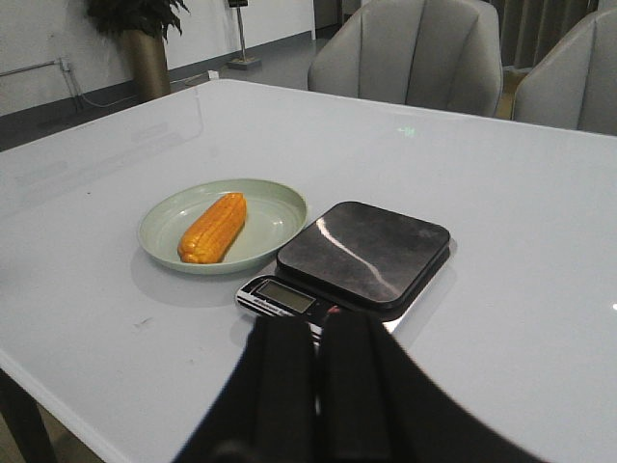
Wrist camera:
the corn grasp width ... 46 millimeters.
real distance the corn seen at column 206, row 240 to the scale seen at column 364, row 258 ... 166 millimeters.
